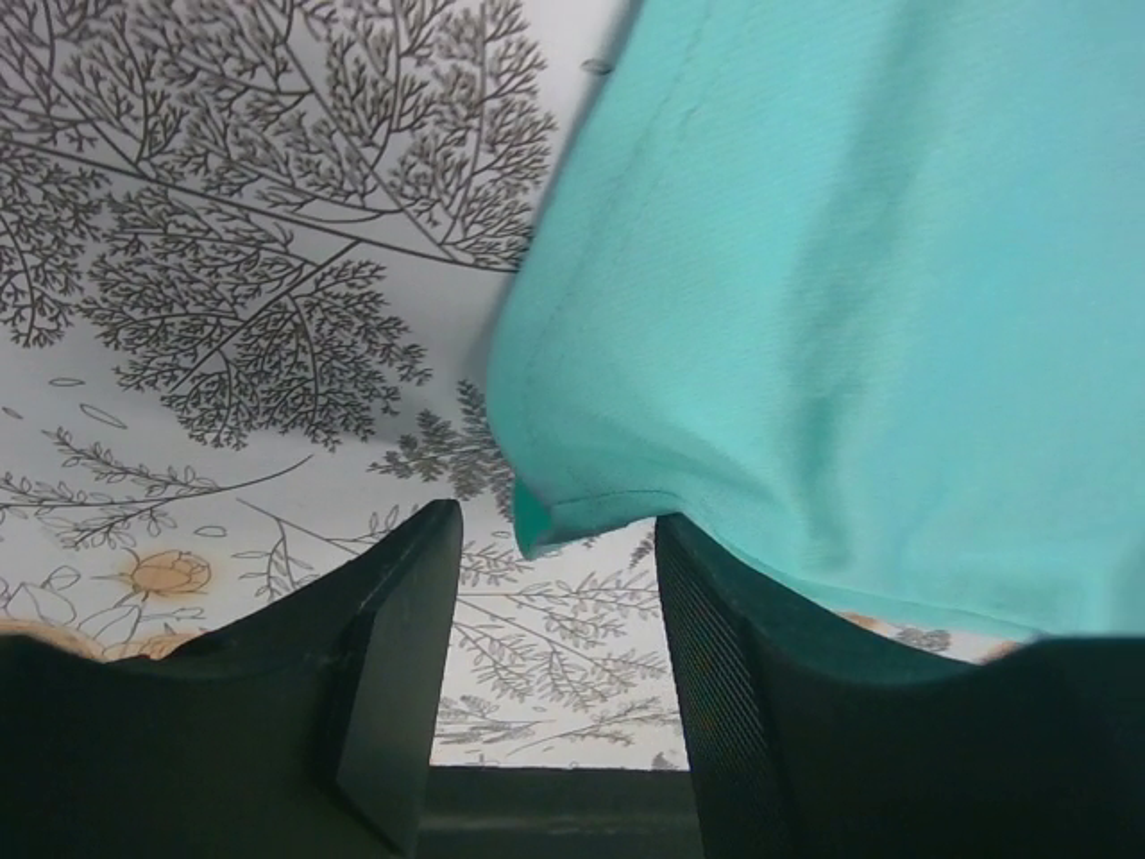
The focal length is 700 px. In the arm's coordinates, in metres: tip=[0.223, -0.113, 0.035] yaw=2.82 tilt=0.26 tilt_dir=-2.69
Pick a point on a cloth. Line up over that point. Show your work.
Cloth: at (825, 312)
Where the gripper would land: (539, 467)
Gap right in the image ≈ 0.064 m
Gap up in the image ≈ 0.033 m
Image right, in the arm's axes = (cos(yaw), sin(yaw)) = (cos(2.82), sin(2.82)) = (-0.949, 0.316)
Image up, in the arm's axes = (-sin(yaw), cos(yaw)) = (-0.316, -0.949)
Move = gap right · image right + gap up · image up = 0.064 · (-0.949, 0.316) + 0.033 · (-0.316, -0.949) = (-0.071, -0.011) m
Goal = tip + move = (0.223, -0.113) + (-0.071, -0.011) = (0.152, -0.124) m
Length of the move = √((-0.071)² + (-0.011)²) = 0.072 m
Lined up already (within 0.02 m)? 0.072 ≥ 0.02, so no
